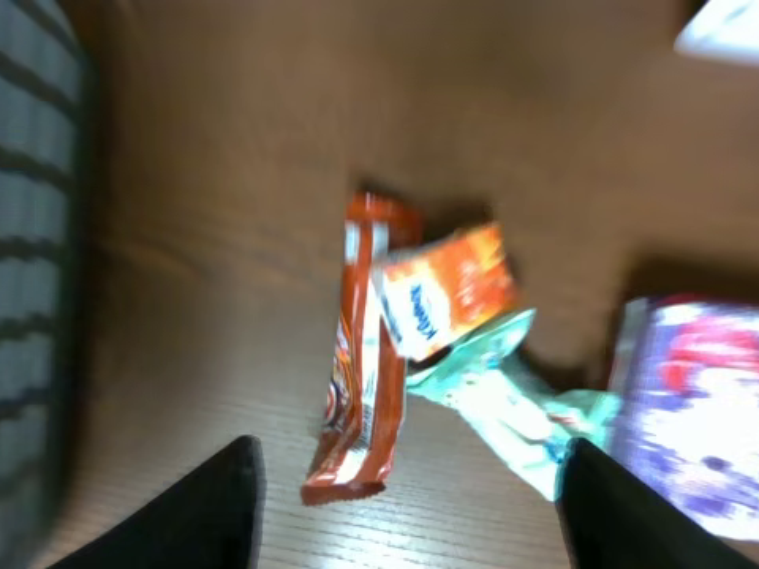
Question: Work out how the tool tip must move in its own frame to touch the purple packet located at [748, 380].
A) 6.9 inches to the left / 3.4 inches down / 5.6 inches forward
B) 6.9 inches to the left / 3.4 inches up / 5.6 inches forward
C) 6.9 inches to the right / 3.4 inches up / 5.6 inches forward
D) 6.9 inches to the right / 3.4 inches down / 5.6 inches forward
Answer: D

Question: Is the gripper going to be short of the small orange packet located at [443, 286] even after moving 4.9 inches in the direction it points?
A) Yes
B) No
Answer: A

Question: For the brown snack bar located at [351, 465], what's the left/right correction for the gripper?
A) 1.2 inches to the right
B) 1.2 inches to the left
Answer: B

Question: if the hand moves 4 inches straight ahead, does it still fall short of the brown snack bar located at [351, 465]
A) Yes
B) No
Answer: A

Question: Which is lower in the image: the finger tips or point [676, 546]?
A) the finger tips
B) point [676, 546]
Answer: B

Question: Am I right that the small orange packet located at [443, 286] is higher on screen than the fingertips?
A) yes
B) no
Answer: A

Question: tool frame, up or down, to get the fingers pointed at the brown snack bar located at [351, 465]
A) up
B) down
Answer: B

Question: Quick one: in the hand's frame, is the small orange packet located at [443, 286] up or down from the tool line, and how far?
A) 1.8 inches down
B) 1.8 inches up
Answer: A

